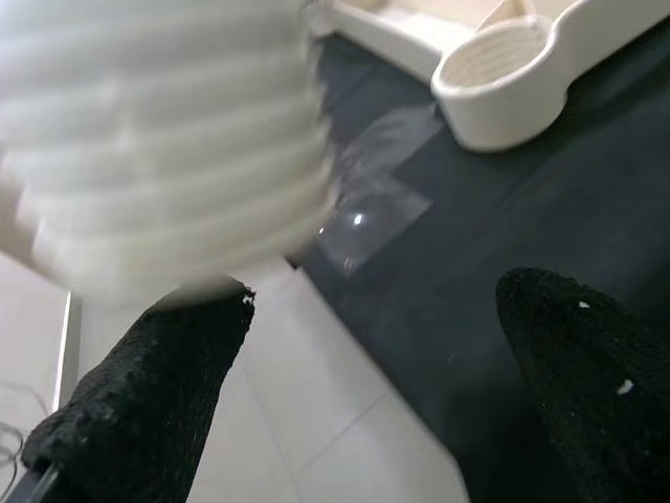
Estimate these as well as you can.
Question: Depth-wise, pixel (348,37) or pixel (545,114): which comes first?
Answer: pixel (545,114)

Question: Need depth of pixel (465,219) from the camera. Round it.
Answer: 20cm

Question: depth from camera for pixel (381,296)
Round it.
Answer: 20cm

Question: Would you say pixel (223,373) sits under 3cm away from the camera? (yes/no)
Answer: no

Question: If I'm looking through this camera, how far away is pixel (476,266)? Round it.
Answer: 18cm

Question: For this image, determine the depth of pixel (369,311). Round it.
Answer: 20cm

